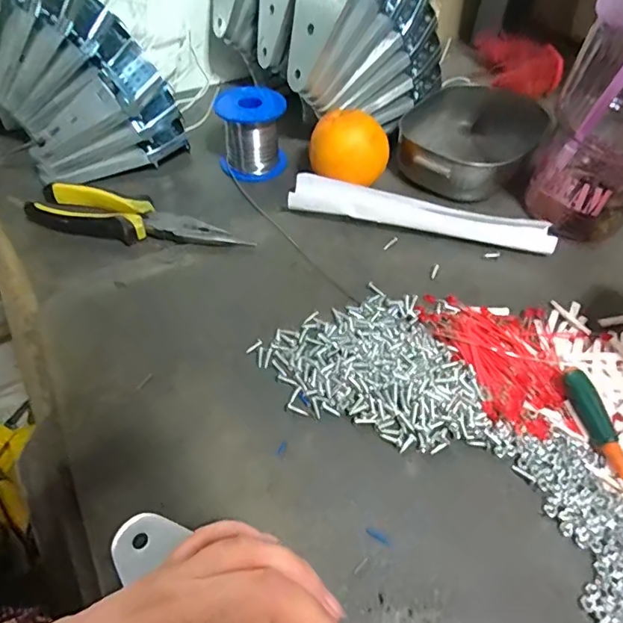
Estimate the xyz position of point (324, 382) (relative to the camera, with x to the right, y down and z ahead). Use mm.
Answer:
(9, 46, 320)

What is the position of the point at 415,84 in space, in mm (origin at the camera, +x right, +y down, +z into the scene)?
(104, -227, 492)

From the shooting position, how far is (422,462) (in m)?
0.29

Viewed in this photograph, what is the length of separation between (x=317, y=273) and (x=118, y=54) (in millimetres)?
296

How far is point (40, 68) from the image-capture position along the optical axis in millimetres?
448

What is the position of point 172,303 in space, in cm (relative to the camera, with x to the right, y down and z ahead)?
(-10.4, -0.6, 36.9)

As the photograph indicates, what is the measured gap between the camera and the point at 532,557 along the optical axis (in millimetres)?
262

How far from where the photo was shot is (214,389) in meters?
0.32

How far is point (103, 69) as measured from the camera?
0.45 metres

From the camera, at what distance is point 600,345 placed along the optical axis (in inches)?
13.64

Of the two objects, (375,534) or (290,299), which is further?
(290,299)

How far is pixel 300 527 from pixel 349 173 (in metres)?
0.30

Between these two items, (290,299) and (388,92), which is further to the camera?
(388,92)

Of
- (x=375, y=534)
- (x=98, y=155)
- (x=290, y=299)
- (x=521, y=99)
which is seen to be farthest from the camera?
(x=521, y=99)

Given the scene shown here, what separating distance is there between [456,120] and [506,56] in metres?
0.14

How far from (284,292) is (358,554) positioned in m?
0.19

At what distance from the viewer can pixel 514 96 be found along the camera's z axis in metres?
0.53

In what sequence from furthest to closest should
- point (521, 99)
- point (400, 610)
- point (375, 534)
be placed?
1. point (521, 99)
2. point (375, 534)
3. point (400, 610)

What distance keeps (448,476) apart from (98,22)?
19.04 inches

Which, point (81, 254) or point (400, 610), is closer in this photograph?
point (400, 610)

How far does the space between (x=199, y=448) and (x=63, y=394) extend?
0.10 m

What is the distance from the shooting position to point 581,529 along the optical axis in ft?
0.88

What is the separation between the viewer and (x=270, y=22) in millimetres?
477
